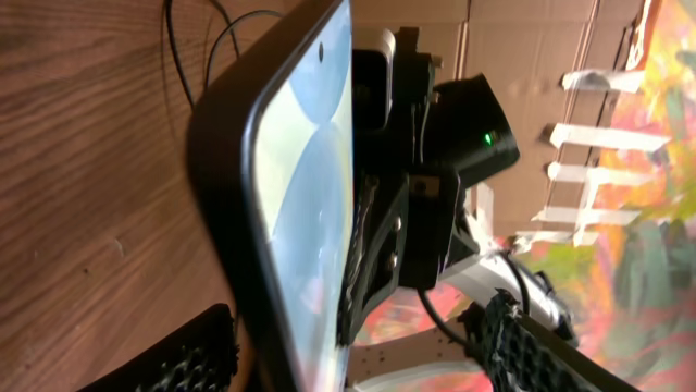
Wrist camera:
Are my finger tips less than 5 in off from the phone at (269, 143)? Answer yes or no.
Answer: Yes.
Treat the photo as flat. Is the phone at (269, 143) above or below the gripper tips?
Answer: Above.
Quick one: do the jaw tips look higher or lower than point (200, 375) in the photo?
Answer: Higher.
